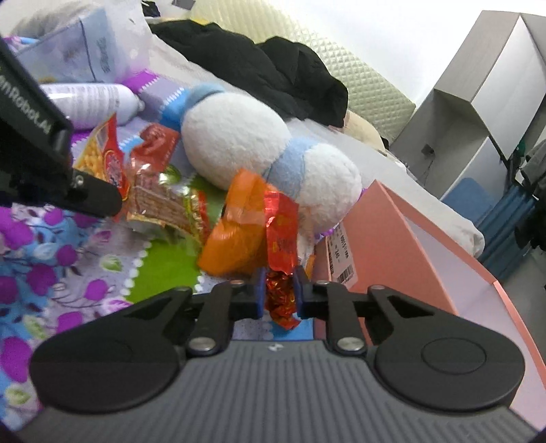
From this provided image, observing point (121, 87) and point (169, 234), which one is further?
point (121, 87)

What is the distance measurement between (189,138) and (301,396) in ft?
0.969

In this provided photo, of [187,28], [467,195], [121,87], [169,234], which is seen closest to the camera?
[169,234]

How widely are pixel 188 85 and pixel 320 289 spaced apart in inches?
16.75

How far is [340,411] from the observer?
3.5 cm

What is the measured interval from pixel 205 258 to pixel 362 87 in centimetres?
186.7

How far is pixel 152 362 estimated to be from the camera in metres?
0.045

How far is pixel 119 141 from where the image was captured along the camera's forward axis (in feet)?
0.856

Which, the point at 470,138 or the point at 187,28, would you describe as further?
the point at 470,138

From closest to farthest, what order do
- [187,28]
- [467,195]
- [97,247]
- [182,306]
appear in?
[182,306], [97,247], [187,28], [467,195]

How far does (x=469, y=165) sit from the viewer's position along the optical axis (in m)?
1.540

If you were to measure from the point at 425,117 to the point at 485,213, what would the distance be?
95.7 centimetres

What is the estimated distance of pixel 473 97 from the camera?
4.050 ft

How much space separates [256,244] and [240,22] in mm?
1762

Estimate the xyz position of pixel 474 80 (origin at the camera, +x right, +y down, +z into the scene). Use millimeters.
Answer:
(1418, -934, 1227)

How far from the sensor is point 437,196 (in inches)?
68.67

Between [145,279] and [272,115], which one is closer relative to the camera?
[145,279]

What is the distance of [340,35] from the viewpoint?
4.947 ft

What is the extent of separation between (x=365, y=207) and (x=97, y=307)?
0.816ft

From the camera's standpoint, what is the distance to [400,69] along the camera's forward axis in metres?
1.638

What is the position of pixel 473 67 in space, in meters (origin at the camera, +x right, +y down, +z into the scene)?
(1.476, -1.074, 1.243)

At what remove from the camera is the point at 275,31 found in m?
1.427

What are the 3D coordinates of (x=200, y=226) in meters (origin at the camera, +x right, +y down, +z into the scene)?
(-0.069, 0.014, 0.221)
